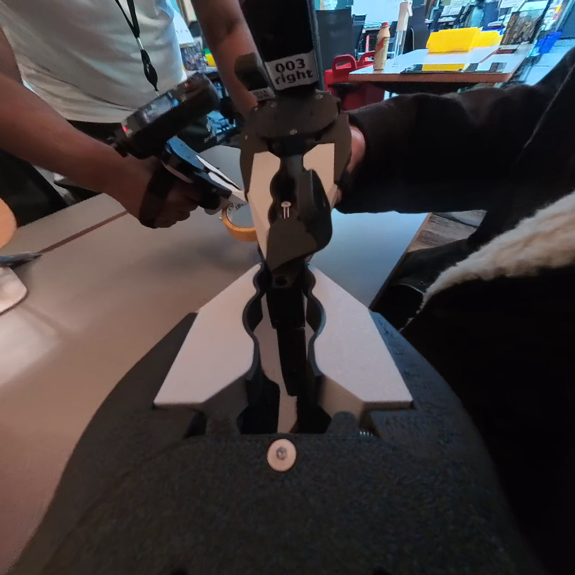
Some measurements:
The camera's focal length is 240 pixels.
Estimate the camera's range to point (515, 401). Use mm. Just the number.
149
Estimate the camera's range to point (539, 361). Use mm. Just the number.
134
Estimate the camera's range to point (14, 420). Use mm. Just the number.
262
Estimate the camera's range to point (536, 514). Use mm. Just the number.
154
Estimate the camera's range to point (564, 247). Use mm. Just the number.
110
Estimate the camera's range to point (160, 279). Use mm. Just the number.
403
